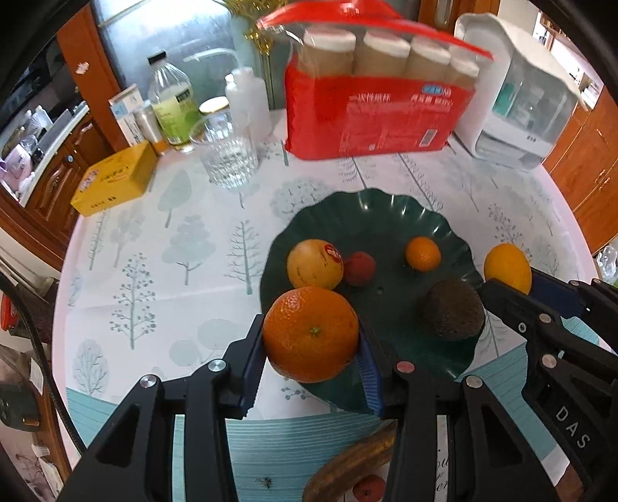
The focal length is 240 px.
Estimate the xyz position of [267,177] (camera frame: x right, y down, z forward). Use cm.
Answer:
(-5.7, -11.9, 31.8)

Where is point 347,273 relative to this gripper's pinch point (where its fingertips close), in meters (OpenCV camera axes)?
(0.038, -0.023, 0.090)

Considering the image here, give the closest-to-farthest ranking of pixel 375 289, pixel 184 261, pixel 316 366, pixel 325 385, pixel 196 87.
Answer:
pixel 316 366, pixel 325 385, pixel 375 289, pixel 184 261, pixel 196 87

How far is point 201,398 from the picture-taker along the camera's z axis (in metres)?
0.059

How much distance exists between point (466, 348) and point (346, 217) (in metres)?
0.197

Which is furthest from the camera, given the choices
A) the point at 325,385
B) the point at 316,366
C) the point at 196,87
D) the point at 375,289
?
the point at 196,87

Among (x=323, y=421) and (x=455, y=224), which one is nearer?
(x=323, y=421)

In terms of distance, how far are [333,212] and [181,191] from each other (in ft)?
0.761

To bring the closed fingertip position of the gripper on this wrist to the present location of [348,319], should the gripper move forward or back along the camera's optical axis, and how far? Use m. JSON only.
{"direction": "back", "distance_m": 0.030}

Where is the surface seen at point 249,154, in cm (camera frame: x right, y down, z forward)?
(-7.8, -14.3, 28.9)

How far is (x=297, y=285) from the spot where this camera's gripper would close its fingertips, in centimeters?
8.0

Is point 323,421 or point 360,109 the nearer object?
point 323,421

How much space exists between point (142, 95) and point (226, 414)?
53.2cm

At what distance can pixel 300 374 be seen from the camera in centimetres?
9.4

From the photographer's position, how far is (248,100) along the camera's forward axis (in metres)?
0.283

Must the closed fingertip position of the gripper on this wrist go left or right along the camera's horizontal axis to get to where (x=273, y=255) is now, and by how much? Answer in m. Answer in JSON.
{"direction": "left", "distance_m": 0.034}

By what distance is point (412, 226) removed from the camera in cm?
26.1

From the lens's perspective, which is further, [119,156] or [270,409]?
[119,156]

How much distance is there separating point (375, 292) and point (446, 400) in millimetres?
178

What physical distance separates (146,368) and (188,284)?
116mm

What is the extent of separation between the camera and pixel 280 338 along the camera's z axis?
0.094 m

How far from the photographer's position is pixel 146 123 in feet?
0.956

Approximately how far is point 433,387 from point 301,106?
285 mm

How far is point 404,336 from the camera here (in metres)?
0.217

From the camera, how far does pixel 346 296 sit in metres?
0.235

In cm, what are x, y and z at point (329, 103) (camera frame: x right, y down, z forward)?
(2.5, -17.9, 22.6)

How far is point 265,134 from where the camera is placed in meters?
0.353
